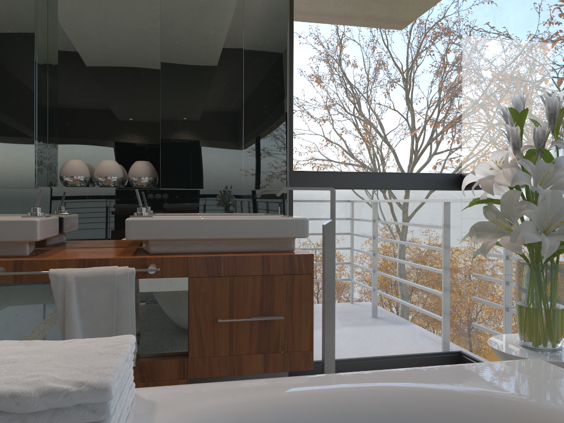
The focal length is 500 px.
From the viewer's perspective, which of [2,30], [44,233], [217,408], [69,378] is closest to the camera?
[69,378]

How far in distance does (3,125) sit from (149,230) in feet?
2.87

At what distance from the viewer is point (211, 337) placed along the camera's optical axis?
1.99m

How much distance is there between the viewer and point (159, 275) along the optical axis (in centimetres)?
194

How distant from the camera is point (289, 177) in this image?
2.54m

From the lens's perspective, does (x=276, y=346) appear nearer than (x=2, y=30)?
Yes

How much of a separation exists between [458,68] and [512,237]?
12683mm

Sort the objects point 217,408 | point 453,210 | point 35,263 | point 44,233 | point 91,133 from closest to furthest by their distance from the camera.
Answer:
point 217,408 < point 35,263 < point 44,233 < point 91,133 < point 453,210

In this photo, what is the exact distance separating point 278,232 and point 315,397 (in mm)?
1065

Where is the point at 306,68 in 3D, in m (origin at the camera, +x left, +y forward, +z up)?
(-0.25, 5.08, 1.45)

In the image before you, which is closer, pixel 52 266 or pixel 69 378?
pixel 69 378

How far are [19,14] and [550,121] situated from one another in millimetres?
2185

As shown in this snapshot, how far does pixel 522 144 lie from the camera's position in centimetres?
154

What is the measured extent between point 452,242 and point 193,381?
365cm

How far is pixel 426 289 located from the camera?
772cm

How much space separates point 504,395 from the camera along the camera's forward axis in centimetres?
109

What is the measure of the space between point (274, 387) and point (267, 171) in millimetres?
1494

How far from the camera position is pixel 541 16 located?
428 centimetres

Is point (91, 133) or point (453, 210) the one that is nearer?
point (91, 133)

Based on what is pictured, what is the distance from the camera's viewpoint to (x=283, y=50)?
2.51m

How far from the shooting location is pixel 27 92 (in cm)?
224

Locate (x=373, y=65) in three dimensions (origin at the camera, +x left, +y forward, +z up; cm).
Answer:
(-95, 522, 152)

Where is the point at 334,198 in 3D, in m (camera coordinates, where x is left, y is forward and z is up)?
(-0.24, 2.28, 0.06)
